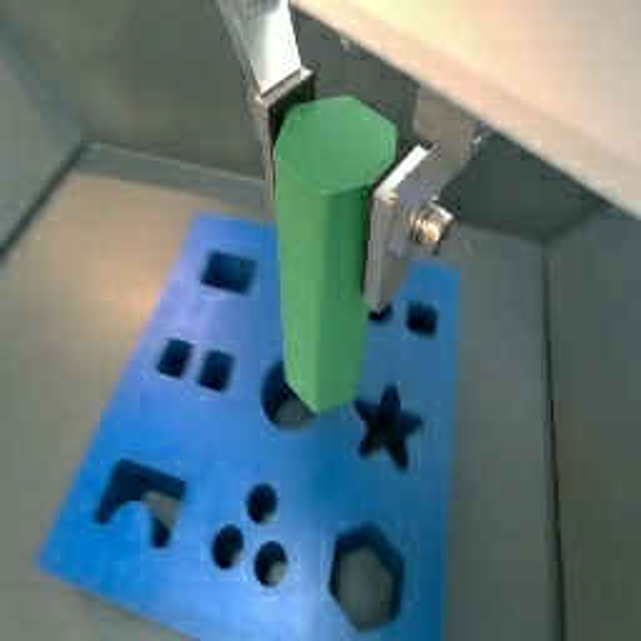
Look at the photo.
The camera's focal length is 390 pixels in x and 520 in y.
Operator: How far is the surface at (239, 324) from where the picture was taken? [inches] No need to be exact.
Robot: around 12 in
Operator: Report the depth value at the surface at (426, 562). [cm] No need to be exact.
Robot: around 22 cm
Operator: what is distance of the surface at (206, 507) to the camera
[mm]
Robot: around 235 mm
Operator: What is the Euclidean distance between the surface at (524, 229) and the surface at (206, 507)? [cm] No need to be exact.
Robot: around 34 cm
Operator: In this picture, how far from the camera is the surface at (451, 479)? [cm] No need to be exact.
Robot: around 29 cm
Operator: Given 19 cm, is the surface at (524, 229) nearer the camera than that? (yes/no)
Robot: no
